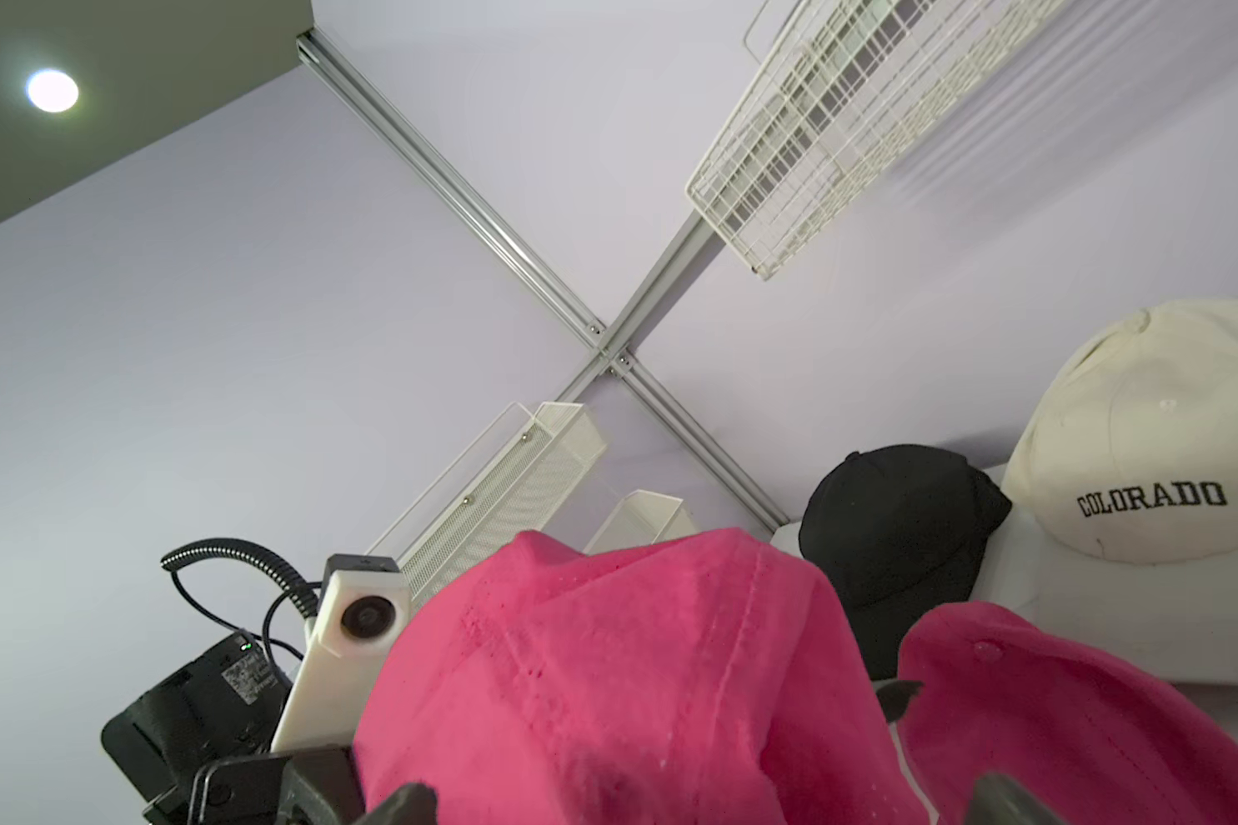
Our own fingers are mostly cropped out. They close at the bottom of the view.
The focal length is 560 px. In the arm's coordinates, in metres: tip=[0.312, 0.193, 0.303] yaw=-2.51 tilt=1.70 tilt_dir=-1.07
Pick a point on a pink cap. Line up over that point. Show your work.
Pink cap: pixel (631, 710)
Spot straight below the gripper: (703, 811)
Gap right in the picture ≈ -0.006 m
Gap up in the picture ≈ 0.018 m
Picture right, in the arm's axes = (cos(yaw), sin(yaw)) = (cos(-2.51), sin(-2.51)) = (-0.807, -0.590)
Picture up, in the arm's axes = (-sin(yaw), cos(yaw)) = (0.590, -0.807)
Move = gap right × picture right + gap up × picture up = -0.006 × (-0.807, -0.590) + 0.018 × (0.590, -0.807) = (0.015, -0.011) m
Target = tip + move = (0.312, 0.193) + (0.015, -0.011) = (0.327, 0.182) m
Distance to move = √(0.015² + (-0.011)²) = 0.019 m
Lined up before moving (within 0.02 m)? 0.019 < 0.02, so yes
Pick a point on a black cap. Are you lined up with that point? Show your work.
Black cap: pixel (903, 518)
Spot straight below the gripper: (703, 811)
Gap right in the picture ≈ 0.069 m
Gap up in the picture ≈ 0.398 m
Picture right, in the arm's axes = (cos(yaw), sin(yaw)) = (cos(-2.51), sin(-2.51)) = (-0.807, -0.590)
Picture up, in the arm's axes = (-sin(yaw), cos(yaw)) = (0.590, -0.807)
Move = gap right × picture right + gap up × picture up = 0.069 × (-0.807, -0.590) + 0.398 × (0.590, -0.807) = (0.179, -0.362) m
Target = tip + move = (0.312, 0.193) + (0.179, -0.362) = (0.491, -0.169) m
Distance to move = √(0.179² + (-0.362)²) = 0.404 m
Lined up (within 0.02 m)? 0.404 ≥ 0.02, so no
